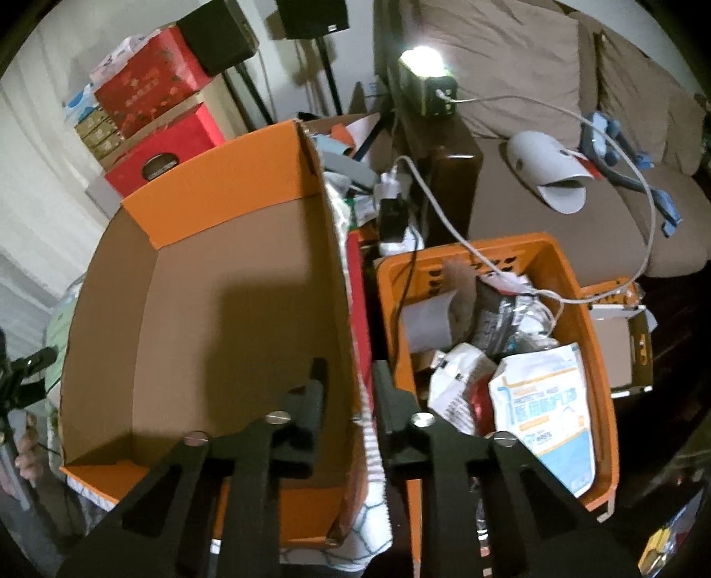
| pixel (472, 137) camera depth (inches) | 13 |
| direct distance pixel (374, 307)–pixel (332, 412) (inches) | 8 |
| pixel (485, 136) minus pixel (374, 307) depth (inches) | 7 |
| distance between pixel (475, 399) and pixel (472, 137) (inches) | 14 |
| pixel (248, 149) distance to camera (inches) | 9 |
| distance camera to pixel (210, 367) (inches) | 8 |
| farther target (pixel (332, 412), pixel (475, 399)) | pixel (475, 399) |
